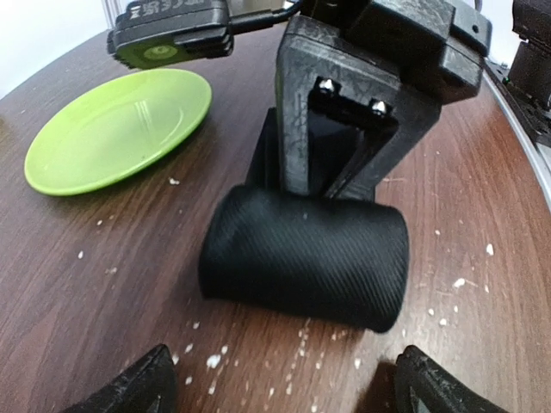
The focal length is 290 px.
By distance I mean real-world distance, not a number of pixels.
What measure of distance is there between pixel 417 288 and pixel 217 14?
140 millimetres

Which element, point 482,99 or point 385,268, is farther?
point 482,99

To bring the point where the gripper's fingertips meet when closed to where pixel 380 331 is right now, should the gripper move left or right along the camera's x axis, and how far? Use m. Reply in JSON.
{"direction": "right", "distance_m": 0.032}

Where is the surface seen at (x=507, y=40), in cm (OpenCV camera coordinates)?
(39.8, -31.1, 34.1)

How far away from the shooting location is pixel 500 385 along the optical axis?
8.4cm

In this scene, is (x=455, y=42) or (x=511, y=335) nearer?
(x=455, y=42)

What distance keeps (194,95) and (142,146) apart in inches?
2.12

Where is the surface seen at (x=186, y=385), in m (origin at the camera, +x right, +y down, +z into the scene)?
(-0.036, 0.064, 0.092)

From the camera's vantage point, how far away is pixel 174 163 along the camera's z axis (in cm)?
16.8

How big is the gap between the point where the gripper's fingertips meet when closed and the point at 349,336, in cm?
2.8

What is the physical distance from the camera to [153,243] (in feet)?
0.432

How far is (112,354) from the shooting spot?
9.7cm

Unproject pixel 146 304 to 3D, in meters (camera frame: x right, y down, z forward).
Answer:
(-0.059, 0.038, 0.112)

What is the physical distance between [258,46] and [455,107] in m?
0.224

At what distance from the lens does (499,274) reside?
11.8 cm

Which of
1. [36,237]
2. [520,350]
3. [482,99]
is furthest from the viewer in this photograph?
[482,99]

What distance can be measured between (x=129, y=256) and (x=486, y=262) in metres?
0.179

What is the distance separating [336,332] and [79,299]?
0.386ft

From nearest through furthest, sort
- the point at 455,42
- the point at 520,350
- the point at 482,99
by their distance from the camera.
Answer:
the point at 455,42, the point at 520,350, the point at 482,99

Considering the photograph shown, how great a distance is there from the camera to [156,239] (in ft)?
0.436

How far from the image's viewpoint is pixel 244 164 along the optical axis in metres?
0.165

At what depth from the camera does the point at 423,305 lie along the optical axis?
111 mm

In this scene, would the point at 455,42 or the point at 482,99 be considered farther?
the point at 482,99

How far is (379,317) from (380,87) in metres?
0.078

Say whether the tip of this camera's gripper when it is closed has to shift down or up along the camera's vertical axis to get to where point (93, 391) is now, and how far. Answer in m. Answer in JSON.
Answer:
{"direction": "down", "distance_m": 0.019}

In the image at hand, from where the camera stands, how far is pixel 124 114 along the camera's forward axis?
0.203 meters

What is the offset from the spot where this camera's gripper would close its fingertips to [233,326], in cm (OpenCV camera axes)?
(-2.0, -0.9, 1.4)
